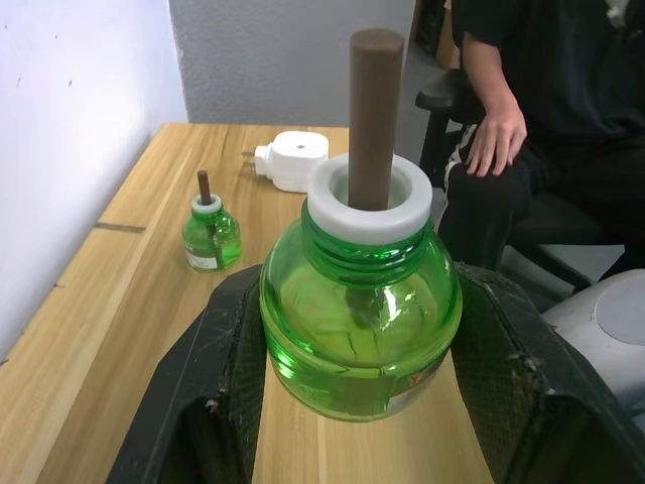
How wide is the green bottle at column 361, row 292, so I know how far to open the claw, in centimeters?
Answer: 3.8cm
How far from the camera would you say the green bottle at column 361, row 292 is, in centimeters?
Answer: 6.9cm
